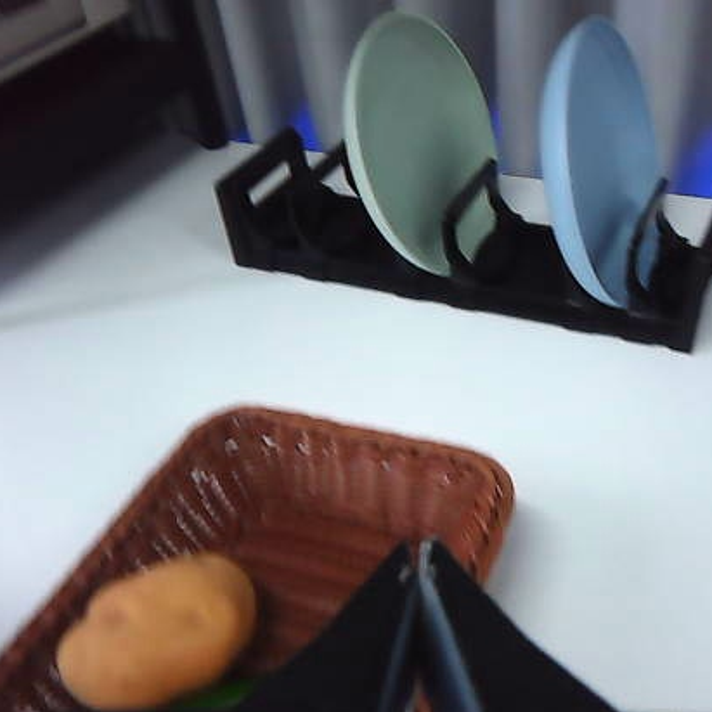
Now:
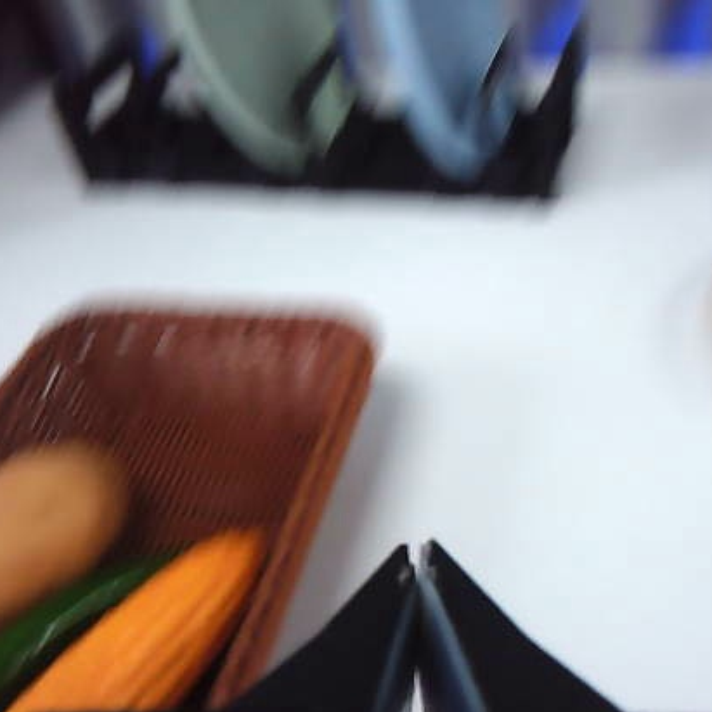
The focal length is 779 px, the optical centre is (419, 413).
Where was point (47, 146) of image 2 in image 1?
[204, 224]
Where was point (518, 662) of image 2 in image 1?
on the gripper
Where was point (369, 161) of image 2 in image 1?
[510, 283]
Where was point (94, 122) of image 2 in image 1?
[253, 212]
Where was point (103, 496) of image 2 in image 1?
[237, 616]
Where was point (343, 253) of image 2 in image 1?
[476, 373]
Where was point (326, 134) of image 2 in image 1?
[467, 250]
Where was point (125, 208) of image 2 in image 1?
[271, 297]
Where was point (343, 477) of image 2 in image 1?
hidden
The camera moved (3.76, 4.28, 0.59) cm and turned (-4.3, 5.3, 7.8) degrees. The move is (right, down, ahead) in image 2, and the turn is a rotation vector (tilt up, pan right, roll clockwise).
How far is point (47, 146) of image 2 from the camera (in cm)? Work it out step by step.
Same point in image 1: (204, 224)
Lens distortion: small
Corrected for the turn = (204, 224) rotated by (4.3, -5.3, -7.8) degrees = (90, 192)
Shift in y = 192 - 146 = 46 px
Pixels from centre = 192 - 413 = -221 px
Depth = (focal length * move down - pixels from centre * move ahead) / shift = (779 * 4.28 - (-221) * 0.59) / 46 = (3334.12 - (-130.39)) / 46 = 3464.51 / 46 = 75.3 cm
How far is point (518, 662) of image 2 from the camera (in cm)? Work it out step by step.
Same point in image 1: it moves with the camera, so can't triangulate
Estimated depth ≈ 9.0 cm
